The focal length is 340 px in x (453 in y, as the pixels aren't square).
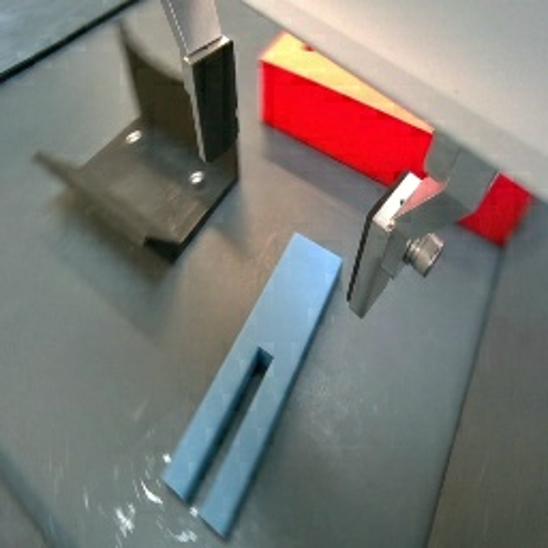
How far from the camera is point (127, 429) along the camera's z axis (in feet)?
0.650

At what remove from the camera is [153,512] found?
17.8 centimetres

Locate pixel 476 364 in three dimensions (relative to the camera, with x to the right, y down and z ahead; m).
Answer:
(0.132, 0.043, 0.209)

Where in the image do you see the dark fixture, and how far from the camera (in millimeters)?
(140, 161), 297 millimeters

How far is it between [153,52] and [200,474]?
37.2 centimetres

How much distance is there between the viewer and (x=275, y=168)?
0.999ft

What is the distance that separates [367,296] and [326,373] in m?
0.094

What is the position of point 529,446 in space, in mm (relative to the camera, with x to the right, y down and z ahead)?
(127, 63, 161)

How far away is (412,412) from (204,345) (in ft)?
0.443

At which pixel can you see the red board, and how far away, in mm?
(354, 118), 277 mm

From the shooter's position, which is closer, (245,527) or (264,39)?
(245,527)

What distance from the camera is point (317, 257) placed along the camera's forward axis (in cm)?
23.8

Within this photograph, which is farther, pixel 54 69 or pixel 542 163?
pixel 54 69

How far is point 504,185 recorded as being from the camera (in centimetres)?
23.9

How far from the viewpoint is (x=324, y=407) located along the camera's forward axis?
20.5 cm

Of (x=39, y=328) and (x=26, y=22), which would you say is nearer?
(x=39, y=328)

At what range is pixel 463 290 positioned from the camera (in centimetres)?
24.5

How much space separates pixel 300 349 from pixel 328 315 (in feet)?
0.126

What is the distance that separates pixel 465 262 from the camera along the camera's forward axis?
25.6 centimetres
